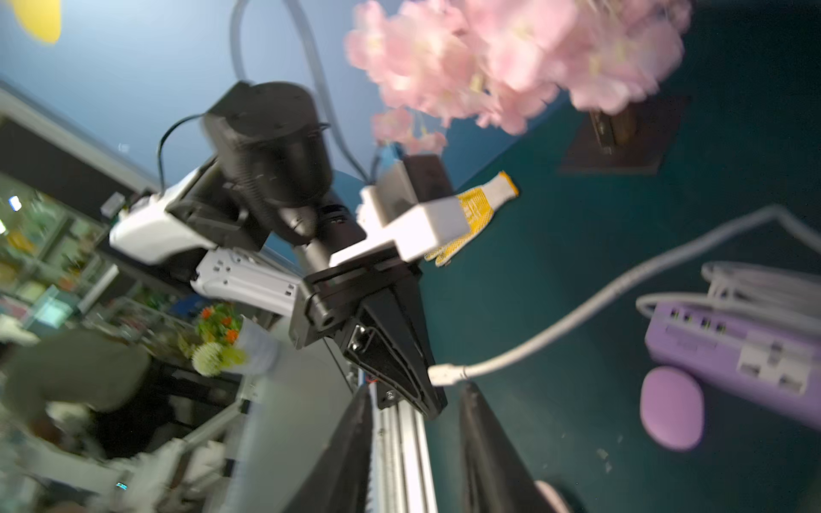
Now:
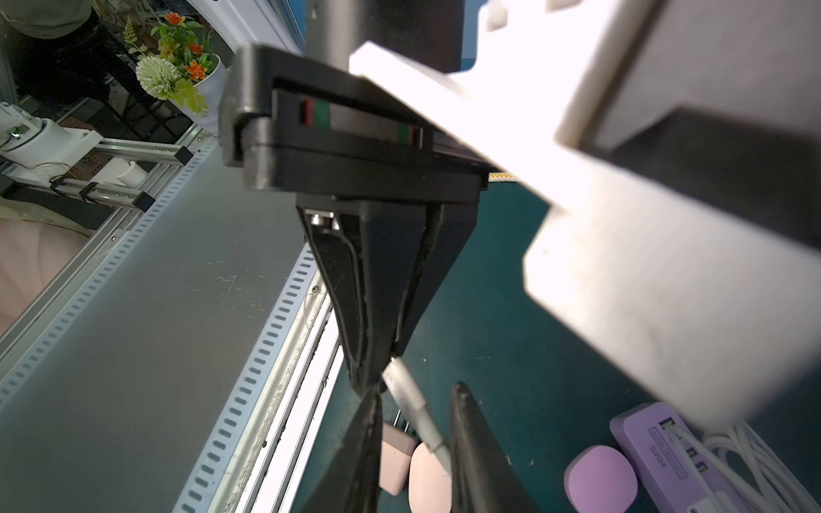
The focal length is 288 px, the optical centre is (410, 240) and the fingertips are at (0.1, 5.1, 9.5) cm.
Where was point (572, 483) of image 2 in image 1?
[650, 423]
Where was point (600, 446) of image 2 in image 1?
[648, 374]
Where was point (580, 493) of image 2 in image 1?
[661, 427]
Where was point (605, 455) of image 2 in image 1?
[656, 378]
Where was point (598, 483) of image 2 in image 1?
[669, 407]
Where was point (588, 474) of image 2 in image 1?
[656, 405]
